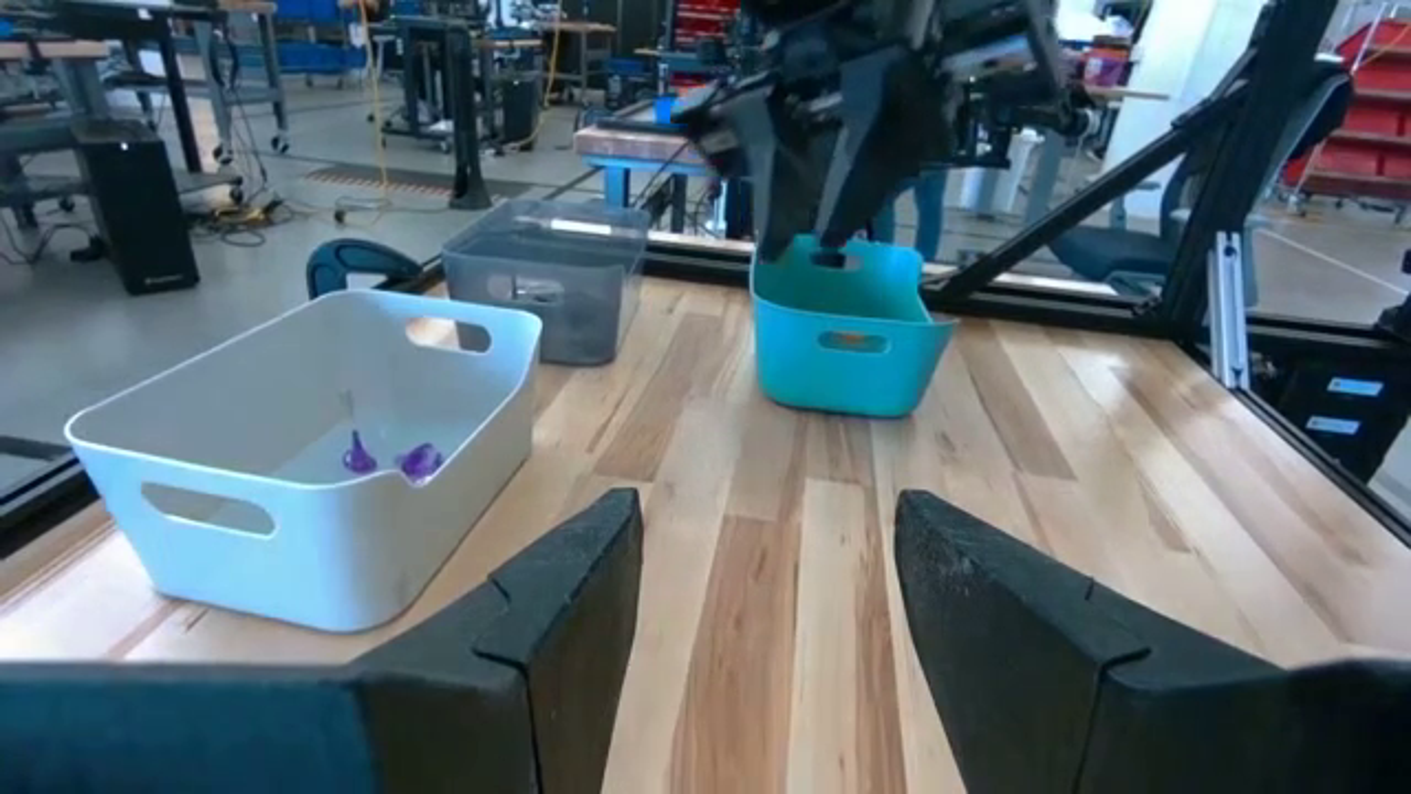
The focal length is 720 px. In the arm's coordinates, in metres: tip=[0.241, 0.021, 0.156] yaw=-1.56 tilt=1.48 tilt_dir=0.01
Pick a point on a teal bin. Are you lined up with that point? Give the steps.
Teal bin: pixel (849, 338)
Where the gripper would land if lowered straight down: below the image
Gap right in the image ≈ 0.089 m
Gap up in the image ≈ 0.371 m
Image right, in the arm's axes = (cos(yaw), sin(yaw)) = (cos(-1.56), sin(-1.56)) = (0.011, -1.000)
Image up, in the arm's axes = (-sin(yaw), cos(yaw)) = (1.000, 0.011)
Move = gap right × image right + gap up × image up = 0.089 × (0.011, -1.000) + 0.371 × (1.000, 0.011) = (0.372, -0.085) m
Goal = tip + move = (0.241, 0.021) + (0.372, -0.085) = (0.613, -0.064) m
Distance to move = √(0.372² + (-0.085)²) = 0.382 m
Lined up (within 0.02 m)? 0.382 ≥ 0.02, so no
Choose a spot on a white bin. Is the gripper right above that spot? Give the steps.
White bin: pixel (272, 537)
Where the gripper would land if lowered straight down: below the image
Gap right in the image ≈ -0.177 m
Gap up in the image ≈ 0.138 m
Image right, in the arm's axes = (cos(yaw), sin(yaw)) = (cos(-1.56), sin(-1.56)) = (0.011, -1.000)
Image up, in the arm's axes = (-sin(yaw), cos(yaw)) = (1.000, 0.011)
Move = gap right × image right + gap up × image up = -0.177 × (0.011, -1.000) + 0.138 × (1.000, 0.011) = (0.136, 0.179) m
Goal = tip + move = (0.241, 0.021) + (0.136, 0.179) = (0.377, 0.200) m
Distance to move = √(0.136² + 0.179²) = 0.225 m
Lined up (within 0.02 m)? 0.225 ≥ 0.02, so no
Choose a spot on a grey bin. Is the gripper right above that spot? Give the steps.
Grey bin: pixel (565, 274)
Where the gripper would land if lowered straight down: below the image
Gap right in the image ≈ -0.113 m
Gap up in the image ≈ 0.416 m
Image right, in the arm's axes = (cos(yaw), sin(yaw)) = (cos(-1.56), sin(-1.56)) = (0.011, -1.000)
Image up, in the arm's axes = (-sin(yaw), cos(yaw)) = (1.000, 0.011)
Move = gap right × image right + gap up × image up = -0.113 × (0.011, -1.000) + 0.416 × (1.000, 0.011) = (0.415, 0.118) m
Goal = tip + move = (0.241, 0.021) + (0.415, 0.118) = (0.656, 0.139) m
Distance to move = √(0.415² + 0.118²) = 0.431 m
Lined up (within 0.02 m)? 0.431 ≥ 0.02, so no
